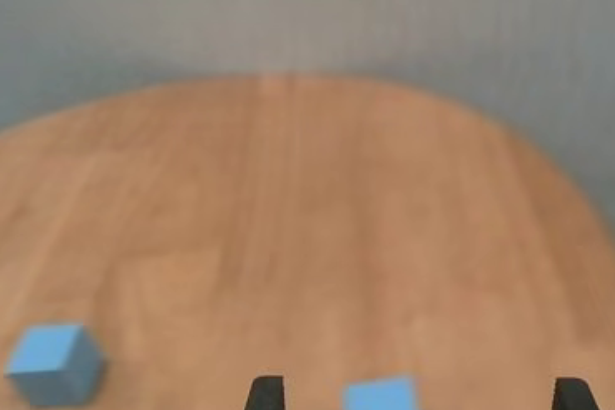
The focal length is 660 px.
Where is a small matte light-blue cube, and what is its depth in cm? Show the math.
Position in the image: (55, 364)
Edges: (54, 326), (54, 405)
Span in pixels = 405 - 326 = 79 px
True span ≈ 4.0 cm
Depth = focal length · true span / span in pixels = 660 · 4.0 / 79 = 33.4 cm
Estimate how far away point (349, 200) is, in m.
0.441
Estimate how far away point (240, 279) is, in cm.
39.5
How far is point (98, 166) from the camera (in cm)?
51.5
